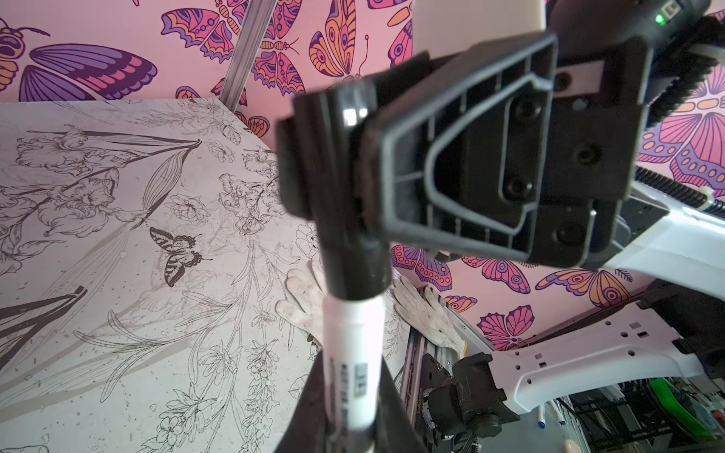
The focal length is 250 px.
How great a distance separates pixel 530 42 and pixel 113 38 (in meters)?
0.594

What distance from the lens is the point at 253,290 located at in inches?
15.63

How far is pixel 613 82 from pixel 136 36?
2.045ft

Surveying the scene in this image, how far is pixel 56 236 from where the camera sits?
0.292 m

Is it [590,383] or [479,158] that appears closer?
[479,158]

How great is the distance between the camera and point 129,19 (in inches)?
16.14

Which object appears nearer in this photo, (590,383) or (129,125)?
(590,383)

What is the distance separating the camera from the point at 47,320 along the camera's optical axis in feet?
0.813

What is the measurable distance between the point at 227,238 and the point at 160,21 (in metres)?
0.381

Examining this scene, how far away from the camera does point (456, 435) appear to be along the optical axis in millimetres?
430

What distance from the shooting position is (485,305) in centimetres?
68.5

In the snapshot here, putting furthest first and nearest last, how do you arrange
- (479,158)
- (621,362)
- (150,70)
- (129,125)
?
(150,70)
(129,125)
(621,362)
(479,158)

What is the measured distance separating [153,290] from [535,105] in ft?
1.312

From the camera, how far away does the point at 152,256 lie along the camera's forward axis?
0.340 m

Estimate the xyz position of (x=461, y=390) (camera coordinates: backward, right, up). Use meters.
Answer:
(-0.382, 0.171, -0.238)

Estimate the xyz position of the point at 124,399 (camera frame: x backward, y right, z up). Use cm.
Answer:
(-24.7, -21.7, -16.3)

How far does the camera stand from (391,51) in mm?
538
